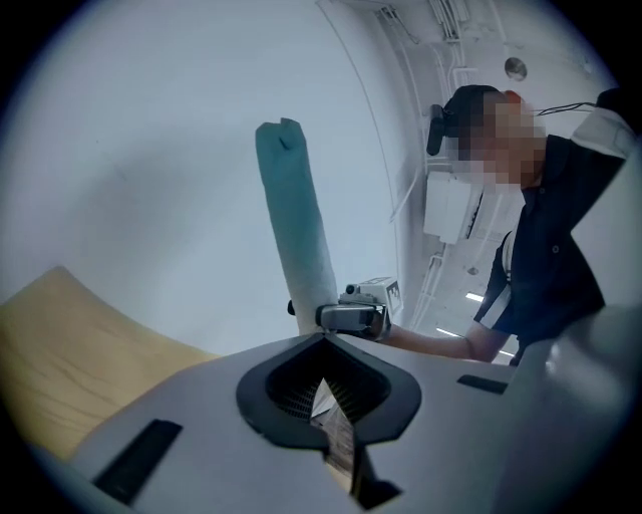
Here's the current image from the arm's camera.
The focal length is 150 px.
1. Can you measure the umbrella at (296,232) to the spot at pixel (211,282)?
13.2 inches
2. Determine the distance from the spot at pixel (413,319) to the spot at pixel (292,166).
221.7 inches
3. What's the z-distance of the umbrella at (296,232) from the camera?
7.1 inches
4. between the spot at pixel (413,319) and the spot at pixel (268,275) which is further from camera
the spot at pixel (413,319)
